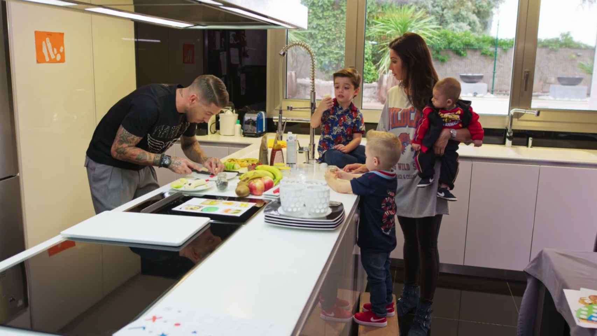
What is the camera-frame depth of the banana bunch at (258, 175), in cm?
244.3
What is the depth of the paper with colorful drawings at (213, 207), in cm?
213.1
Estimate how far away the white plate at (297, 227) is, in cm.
186.2
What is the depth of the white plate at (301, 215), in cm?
190.8
